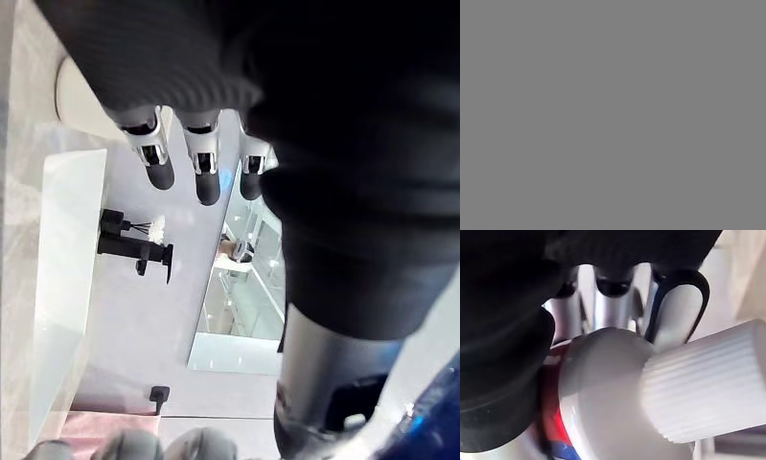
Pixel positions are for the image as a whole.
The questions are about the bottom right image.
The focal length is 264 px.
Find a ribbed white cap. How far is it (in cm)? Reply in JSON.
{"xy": [717, 393], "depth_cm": 6.9}
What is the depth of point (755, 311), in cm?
30.5
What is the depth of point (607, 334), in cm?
8.5
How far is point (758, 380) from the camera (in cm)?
6.3
